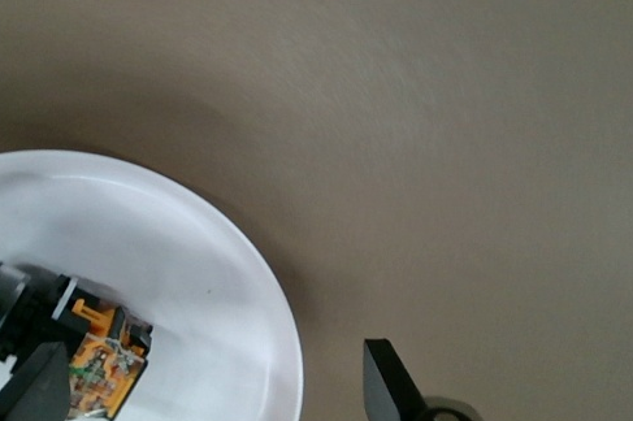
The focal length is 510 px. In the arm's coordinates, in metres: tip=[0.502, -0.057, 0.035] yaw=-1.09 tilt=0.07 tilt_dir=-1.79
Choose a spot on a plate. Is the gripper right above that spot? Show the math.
Plate: pixel (207, 282)
Spot straight below the gripper: (215, 297)
Offset right in the image ≈ -0.002 m
Offset up in the image ≈ 0.007 m
Image right, in the arm's axes = (cos(yaw), sin(yaw)) = (cos(-1.09), sin(-1.09)) = (0.462, -0.887)
Image up, in the arm's axes = (-sin(yaw), cos(yaw)) = (0.887, 0.462)
Move = offset right * image right + offset up * image up = -0.002 * (0.462, -0.887) + 0.007 * (0.887, 0.462) = (0.005, 0.005) m
Goal = tip + move = (0.502, -0.057) + (0.005, 0.005) = (0.507, -0.052) m
Length of the move = sqrt(0.005^2 + 0.005^2) = 0.007 m
Lined up (within 0.02 m)? 0.007 < 0.02, so yes
